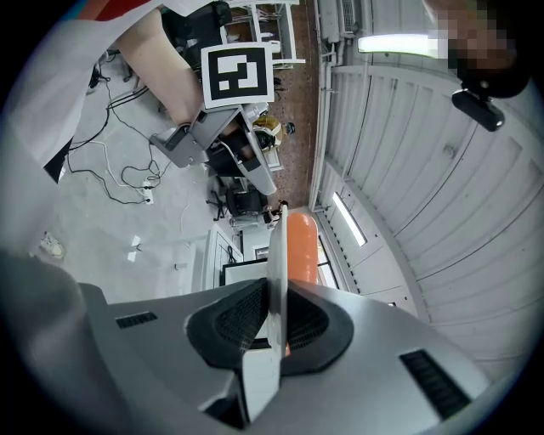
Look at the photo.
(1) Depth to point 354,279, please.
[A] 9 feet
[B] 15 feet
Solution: A
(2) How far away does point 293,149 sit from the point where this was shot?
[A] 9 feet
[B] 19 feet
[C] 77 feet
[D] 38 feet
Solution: A
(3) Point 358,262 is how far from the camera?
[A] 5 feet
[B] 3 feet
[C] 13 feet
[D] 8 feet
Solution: D
